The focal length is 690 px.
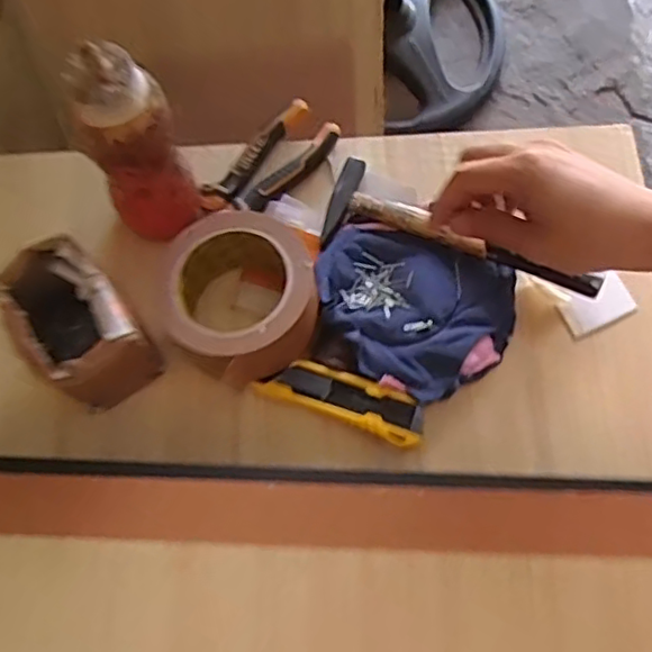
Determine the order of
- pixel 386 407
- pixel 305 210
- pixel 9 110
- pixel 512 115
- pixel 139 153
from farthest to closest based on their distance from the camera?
pixel 512 115
pixel 9 110
pixel 305 210
pixel 386 407
pixel 139 153

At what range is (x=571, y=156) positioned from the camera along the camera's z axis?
40.5cm

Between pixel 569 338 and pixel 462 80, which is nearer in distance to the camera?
pixel 569 338

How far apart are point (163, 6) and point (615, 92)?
92.8 cm

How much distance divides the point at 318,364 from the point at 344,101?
2.302ft

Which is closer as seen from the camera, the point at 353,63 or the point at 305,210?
the point at 305,210

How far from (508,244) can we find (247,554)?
0.821ft

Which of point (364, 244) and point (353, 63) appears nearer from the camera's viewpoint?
point (364, 244)

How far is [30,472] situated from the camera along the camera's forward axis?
0.433 meters

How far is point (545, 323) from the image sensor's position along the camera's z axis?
51.0cm

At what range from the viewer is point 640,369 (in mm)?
501

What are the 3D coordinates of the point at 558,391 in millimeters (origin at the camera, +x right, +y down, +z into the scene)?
(165, 47, 493)

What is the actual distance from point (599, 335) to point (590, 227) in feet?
0.454

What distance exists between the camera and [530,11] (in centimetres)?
148.4

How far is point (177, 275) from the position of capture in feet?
1.552

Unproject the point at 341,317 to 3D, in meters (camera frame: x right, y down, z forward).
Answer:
(0.011, -0.006, 0.483)

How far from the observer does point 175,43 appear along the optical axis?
1020 mm

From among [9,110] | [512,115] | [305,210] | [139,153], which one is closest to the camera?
[139,153]

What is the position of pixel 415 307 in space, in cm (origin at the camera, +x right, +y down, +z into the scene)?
(6.3, -1.3, 49.1)

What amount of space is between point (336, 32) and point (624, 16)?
2.654 ft

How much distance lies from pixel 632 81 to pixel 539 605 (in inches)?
51.71

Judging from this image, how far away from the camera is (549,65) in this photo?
144.3 centimetres

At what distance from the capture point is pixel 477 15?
1.485 meters
